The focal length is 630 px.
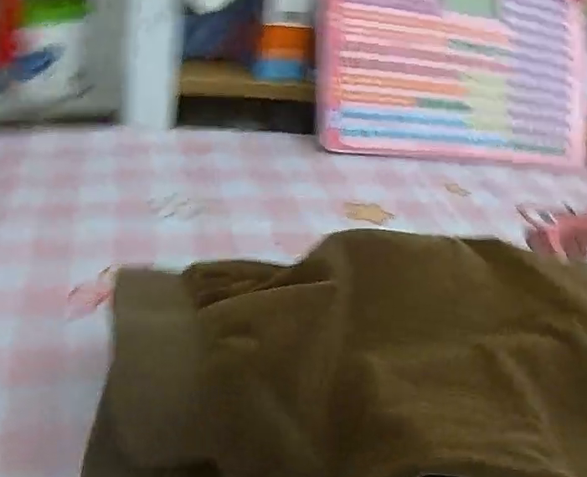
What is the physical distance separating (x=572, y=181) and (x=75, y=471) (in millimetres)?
565

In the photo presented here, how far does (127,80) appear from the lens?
1.759ft

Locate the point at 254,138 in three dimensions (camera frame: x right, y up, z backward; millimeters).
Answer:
(-35, 91, -563)

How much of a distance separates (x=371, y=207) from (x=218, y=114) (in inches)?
8.27

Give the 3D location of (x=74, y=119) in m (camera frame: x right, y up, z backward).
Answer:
(-0.214, 0.123, -0.587)

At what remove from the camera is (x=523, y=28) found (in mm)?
604

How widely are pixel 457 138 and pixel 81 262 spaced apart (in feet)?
1.240

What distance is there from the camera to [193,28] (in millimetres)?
598

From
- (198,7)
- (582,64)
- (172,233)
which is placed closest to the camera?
(172,233)

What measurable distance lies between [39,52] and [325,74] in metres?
0.270

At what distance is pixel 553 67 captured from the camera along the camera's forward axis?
61.9cm

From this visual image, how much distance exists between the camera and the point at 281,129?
23.62 inches

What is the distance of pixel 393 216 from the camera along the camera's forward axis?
468 mm

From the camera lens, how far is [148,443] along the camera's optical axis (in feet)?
0.663

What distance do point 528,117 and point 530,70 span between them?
0.051 m

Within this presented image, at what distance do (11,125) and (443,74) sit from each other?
1.338 feet

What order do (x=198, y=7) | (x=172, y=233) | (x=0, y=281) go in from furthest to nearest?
1. (x=198, y=7)
2. (x=172, y=233)
3. (x=0, y=281)

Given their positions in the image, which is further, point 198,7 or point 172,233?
point 198,7

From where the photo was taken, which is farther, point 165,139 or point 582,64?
point 582,64

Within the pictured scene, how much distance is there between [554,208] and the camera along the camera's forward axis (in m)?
0.543

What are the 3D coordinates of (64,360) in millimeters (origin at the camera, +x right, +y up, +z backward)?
(-113, -56, -290)

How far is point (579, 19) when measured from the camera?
2.056 feet
